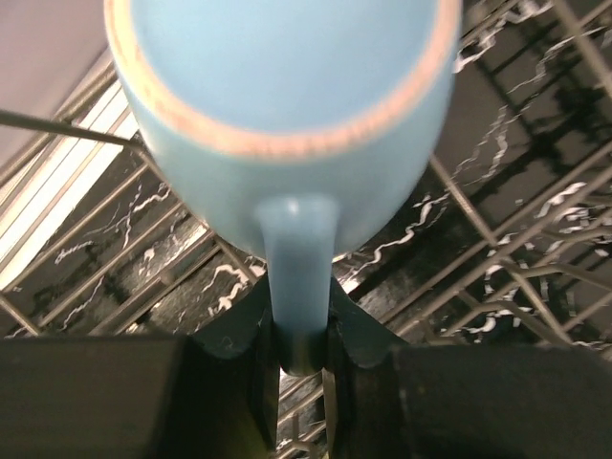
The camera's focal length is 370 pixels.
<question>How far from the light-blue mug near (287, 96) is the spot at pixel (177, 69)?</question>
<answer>2.2 cm</answer>
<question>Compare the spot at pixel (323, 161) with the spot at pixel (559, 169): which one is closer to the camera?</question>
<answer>The spot at pixel (323, 161)</answer>
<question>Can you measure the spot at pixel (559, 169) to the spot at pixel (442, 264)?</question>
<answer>9.1 cm</answer>
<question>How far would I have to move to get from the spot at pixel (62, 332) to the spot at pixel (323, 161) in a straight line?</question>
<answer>24.6 cm</answer>
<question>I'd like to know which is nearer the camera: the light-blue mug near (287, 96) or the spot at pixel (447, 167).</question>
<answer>The light-blue mug near (287, 96)</answer>
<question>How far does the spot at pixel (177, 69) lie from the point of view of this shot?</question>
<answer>7.1 cm</answer>
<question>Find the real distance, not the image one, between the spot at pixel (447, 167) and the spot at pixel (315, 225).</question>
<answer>17.3 cm</answer>
